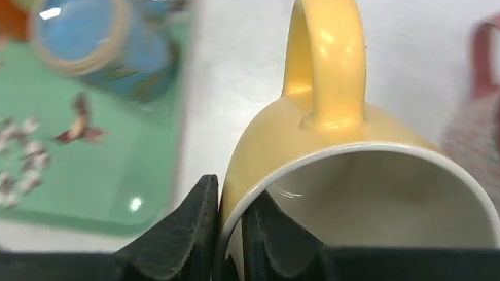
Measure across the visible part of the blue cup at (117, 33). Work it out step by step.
Real span ≈ 12.5 cm
Opposite edges: (34, 7), (176, 52)
Apparent span = √((176 − 34)² + (52 − 7)²) = 149 px
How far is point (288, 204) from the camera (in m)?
0.20
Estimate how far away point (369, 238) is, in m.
0.17
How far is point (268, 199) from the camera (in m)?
0.12
